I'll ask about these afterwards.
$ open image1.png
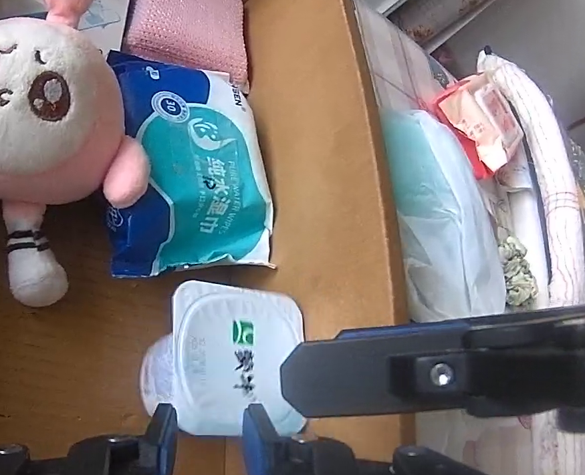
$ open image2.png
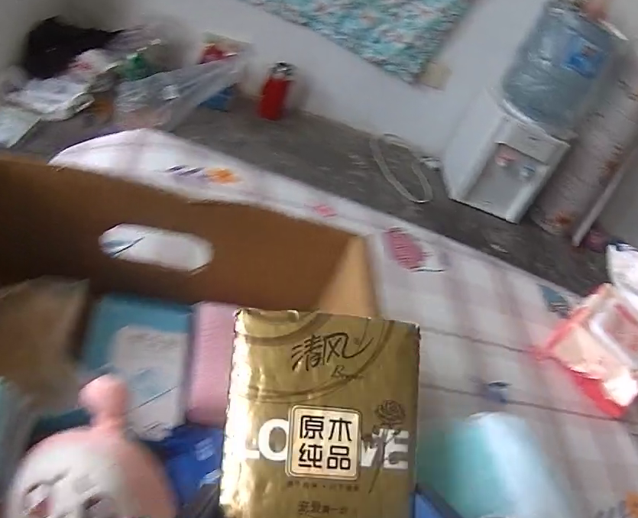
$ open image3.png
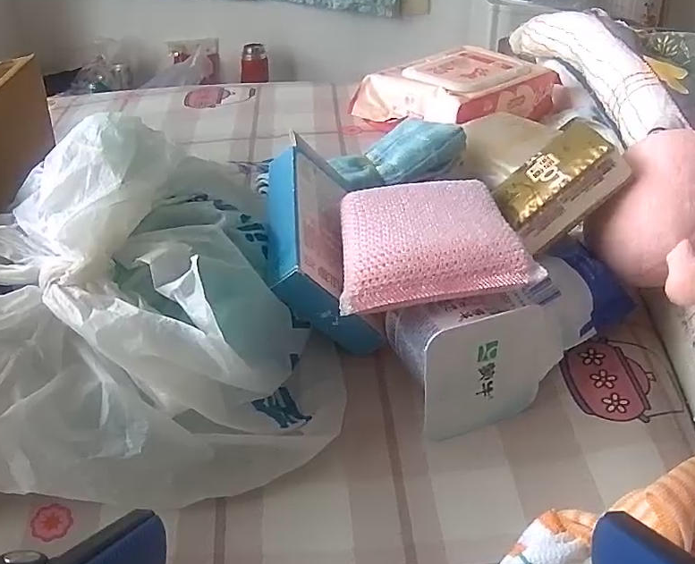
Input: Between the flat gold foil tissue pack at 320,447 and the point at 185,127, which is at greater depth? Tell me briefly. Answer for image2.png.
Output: It's the point at 185,127.
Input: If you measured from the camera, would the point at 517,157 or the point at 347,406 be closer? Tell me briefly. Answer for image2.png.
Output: Should be the point at 347,406.
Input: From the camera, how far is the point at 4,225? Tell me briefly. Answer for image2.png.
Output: I'd estimate 0.378 m.
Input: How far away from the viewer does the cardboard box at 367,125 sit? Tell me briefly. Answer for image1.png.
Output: It's about 0.230 m away.
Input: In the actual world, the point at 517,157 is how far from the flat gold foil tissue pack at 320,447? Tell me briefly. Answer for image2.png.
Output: roughly 1.765 m
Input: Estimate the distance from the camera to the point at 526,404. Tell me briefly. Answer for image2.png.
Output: 0.509 m, roughly.
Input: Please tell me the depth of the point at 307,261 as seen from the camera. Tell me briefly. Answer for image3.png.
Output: 0.314 m, roughly.
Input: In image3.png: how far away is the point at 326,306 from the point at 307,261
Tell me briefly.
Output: 0.023 m or so.
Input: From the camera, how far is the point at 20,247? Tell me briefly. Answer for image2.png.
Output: 0.391 m or so.
